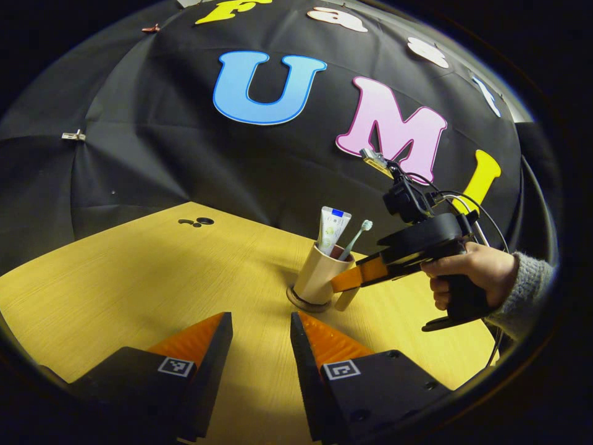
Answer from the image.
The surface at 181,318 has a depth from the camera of 19cm.
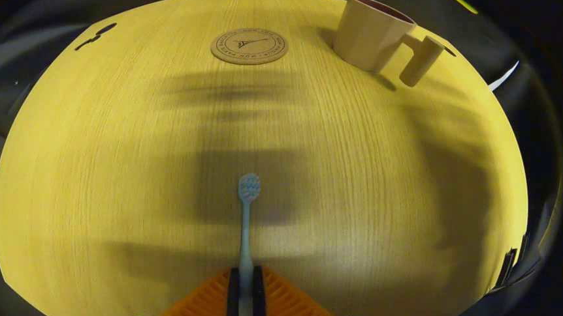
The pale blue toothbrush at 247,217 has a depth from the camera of 14cm.
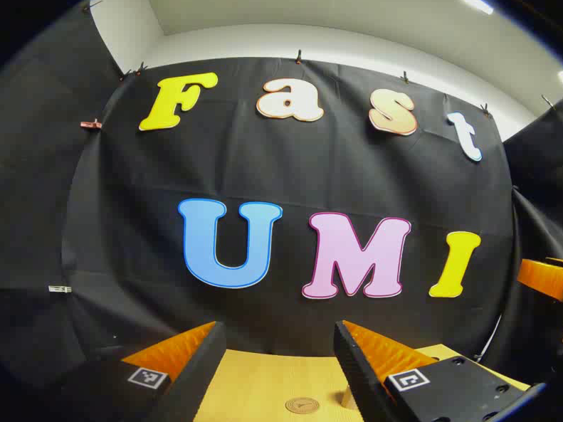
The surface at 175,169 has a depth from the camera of 71cm.
